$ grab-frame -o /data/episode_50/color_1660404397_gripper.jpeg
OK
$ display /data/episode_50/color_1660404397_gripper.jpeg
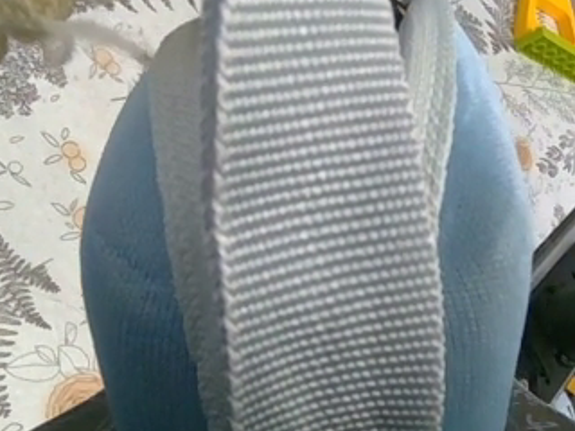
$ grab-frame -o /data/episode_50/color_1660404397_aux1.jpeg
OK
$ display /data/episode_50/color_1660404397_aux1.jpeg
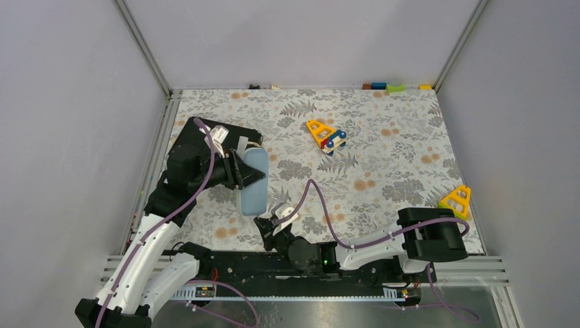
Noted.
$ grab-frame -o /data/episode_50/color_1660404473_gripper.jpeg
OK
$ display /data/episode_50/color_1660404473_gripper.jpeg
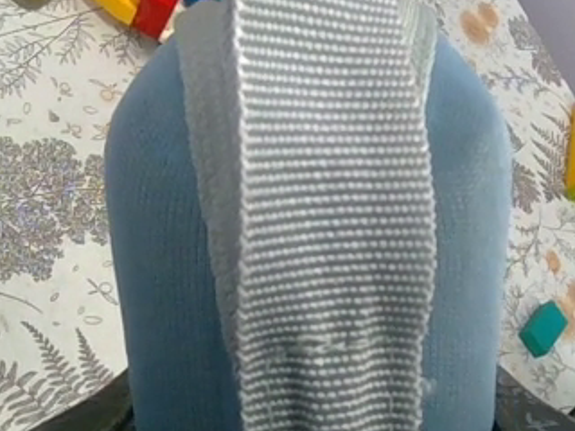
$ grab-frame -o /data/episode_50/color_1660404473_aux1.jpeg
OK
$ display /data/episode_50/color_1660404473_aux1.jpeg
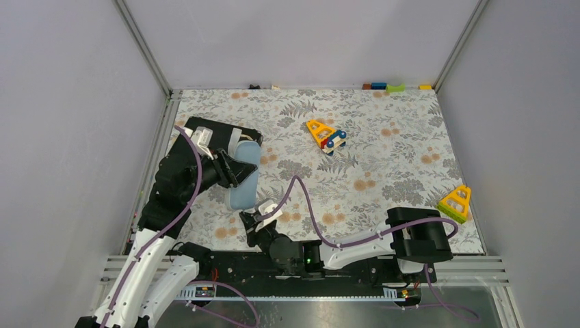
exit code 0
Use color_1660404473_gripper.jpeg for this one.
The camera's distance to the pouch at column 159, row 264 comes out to 80mm.
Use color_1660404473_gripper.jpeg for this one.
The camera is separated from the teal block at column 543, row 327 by 619mm.
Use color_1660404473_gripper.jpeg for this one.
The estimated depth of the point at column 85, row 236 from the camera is 441mm.
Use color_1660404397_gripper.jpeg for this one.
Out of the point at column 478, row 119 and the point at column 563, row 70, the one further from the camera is the point at column 563, row 70.
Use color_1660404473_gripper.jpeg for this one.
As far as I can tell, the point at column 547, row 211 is 711mm from the camera.
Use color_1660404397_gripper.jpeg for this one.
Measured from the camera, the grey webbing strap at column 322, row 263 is 71mm away.
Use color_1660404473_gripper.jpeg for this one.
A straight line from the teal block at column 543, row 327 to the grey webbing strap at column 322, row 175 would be 589mm long.
